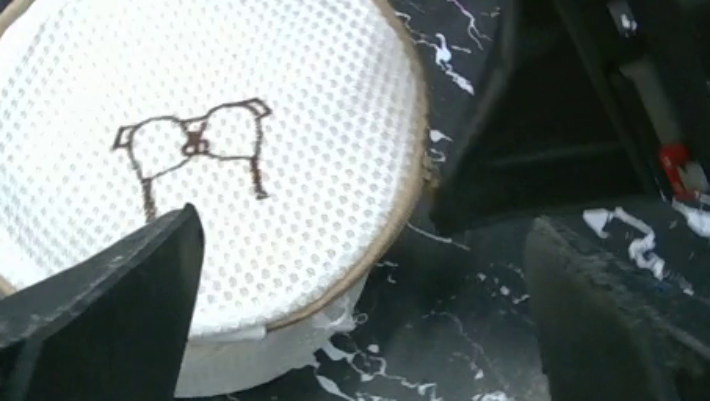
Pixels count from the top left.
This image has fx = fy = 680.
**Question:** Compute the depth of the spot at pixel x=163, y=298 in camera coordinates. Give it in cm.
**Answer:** About 13 centimeters

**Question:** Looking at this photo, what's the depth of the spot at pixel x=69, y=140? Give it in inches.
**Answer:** About 9 inches

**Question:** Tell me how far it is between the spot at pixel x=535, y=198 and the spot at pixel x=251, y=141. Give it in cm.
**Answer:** About 10 centimeters

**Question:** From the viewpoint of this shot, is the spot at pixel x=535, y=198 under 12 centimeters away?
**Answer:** No

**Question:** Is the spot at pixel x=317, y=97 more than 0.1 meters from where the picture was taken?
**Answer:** Yes

